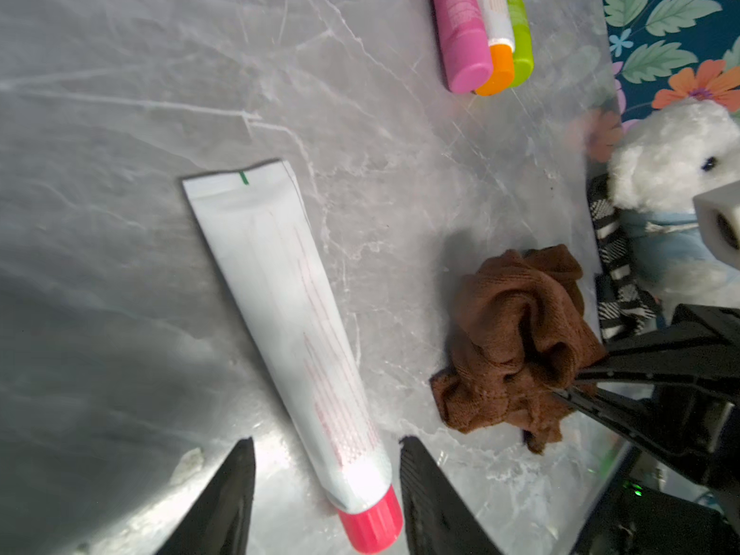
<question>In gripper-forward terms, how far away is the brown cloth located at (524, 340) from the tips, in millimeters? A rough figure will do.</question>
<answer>85 millimetres.</answer>
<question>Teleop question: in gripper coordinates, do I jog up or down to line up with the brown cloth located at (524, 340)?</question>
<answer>Down.</answer>
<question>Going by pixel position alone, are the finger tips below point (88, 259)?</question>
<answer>Yes.</answer>
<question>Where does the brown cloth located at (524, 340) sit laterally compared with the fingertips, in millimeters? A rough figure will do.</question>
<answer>Right: 109 millimetres.</answer>
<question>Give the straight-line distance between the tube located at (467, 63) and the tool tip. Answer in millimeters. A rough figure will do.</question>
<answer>230 millimetres.</answer>
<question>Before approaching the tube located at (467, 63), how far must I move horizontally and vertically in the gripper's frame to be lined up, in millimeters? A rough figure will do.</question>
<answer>Right: 87 millimetres, up: 109 millimetres.</answer>
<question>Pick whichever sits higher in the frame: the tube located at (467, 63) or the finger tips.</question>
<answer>The tube located at (467, 63).</answer>
